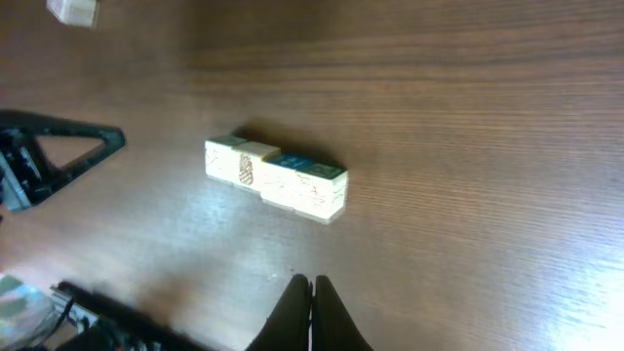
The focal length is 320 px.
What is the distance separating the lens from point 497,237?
0.202 meters

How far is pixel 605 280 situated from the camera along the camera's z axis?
18.0cm

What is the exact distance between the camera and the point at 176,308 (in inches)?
16.34

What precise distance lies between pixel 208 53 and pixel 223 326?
0.303m

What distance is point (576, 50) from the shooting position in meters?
0.162

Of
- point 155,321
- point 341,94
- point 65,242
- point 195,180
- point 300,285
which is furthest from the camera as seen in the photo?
point 65,242

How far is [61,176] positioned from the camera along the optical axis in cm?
24.7

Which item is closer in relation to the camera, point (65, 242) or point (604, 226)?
point (604, 226)

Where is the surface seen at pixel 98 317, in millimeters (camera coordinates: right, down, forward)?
(-329, 224, 489)

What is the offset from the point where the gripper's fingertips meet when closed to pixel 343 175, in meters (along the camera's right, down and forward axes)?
(0.026, -0.034, 0.141)

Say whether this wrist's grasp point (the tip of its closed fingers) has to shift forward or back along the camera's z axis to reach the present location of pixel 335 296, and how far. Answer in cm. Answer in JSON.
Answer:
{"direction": "back", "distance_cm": 1.7}

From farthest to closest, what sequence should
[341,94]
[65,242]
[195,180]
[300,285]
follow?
[65,242] > [195,180] > [341,94] > [300,285]

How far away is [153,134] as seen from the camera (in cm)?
34.9

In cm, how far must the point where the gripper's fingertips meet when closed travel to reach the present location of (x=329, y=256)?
18.2

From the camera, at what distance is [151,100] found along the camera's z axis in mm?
336

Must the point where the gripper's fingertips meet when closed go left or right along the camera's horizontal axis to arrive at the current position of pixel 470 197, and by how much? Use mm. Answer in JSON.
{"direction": "right", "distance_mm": 105}

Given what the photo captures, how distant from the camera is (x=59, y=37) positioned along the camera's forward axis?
0.393m

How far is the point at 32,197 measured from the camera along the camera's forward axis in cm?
22.7

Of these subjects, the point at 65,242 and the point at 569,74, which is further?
the point at 65,242

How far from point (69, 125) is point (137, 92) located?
118 millimetres

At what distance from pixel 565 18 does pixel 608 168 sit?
82mm

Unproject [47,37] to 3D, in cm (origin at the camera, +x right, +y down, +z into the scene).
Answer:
(-34.0, -17.8, 40.7)

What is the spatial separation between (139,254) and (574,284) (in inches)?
18.05

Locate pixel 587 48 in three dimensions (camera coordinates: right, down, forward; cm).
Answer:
(14.2, -6.4, 16.0)

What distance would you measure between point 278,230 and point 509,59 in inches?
8.55

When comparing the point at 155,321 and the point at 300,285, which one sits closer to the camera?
the point at 300,285

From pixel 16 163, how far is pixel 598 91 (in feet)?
1.178
